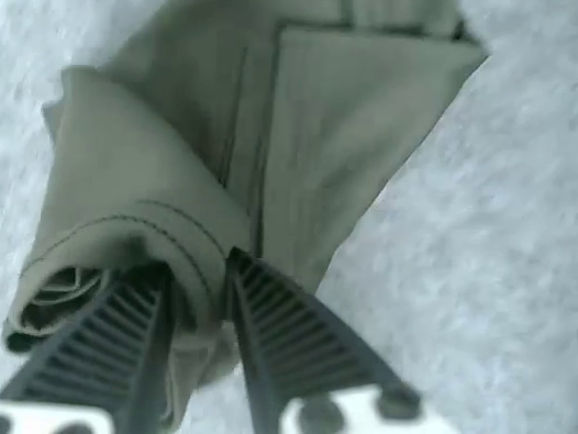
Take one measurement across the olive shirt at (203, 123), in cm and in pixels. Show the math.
Real size ~ 12.6 cm
Endpoints: (114, 58), (349, 231)
Apparent size = sqrt((349 - 114)**2 + (231 - 58)**2) = 292 px
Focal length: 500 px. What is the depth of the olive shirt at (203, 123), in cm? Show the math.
Depth = focal length * real size / apparent size = 500 * 12.6 / 292 = 21.6 cm
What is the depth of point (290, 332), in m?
0.10
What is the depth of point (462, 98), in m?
0.21
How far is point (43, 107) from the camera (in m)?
0.24
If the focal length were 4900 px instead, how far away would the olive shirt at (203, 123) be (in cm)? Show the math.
Depth = focal length * real size / apparent size = 4900 * 12.6 / 292 = 211.4 cm
